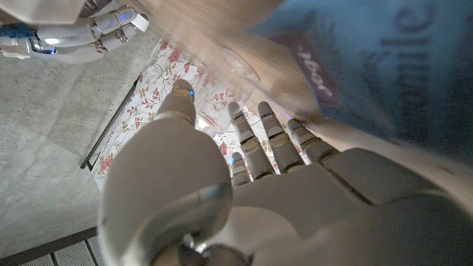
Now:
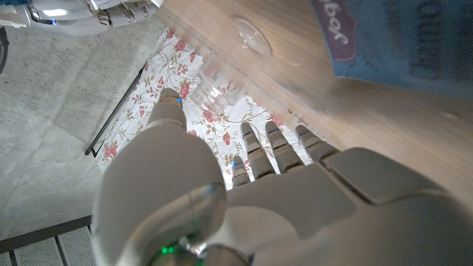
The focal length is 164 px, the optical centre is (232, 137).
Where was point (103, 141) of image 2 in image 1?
[98, 154]
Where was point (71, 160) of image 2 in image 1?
[66, 175]
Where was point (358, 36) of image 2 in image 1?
[342, 93]
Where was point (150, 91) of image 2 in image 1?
[145, 102]
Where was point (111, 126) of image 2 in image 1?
[106, 139]
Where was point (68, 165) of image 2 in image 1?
[63, 180]
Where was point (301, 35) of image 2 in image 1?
[286, 74]
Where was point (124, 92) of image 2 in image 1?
[119, 104]
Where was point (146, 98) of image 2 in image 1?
[142, 110]
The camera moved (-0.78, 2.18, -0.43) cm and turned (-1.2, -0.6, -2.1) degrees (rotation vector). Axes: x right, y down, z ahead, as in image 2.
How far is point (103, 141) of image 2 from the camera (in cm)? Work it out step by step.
Match in image 1: (98, 154)
Lens distortion: small
Corrected for the turn = (98, 154) rotated by (1.2, 0.6, 2.1) degrees = (101, 146)
Parallax in y = 146 − 141 = 5 px, too small to triangulate
Estimated depth ≈ 97.9 cm
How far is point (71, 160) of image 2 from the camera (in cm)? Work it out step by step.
Match in image 1: (66, 175)
Lens distortion: small
Corrected for the turn = (66, 175) rotated by (1.2, 0.6, 2.1) degrees = (69, 165)
Parallax in y = 165 − 160 = 5 px, too small to triangulate
Estimated depth ≈ 100.3 cm
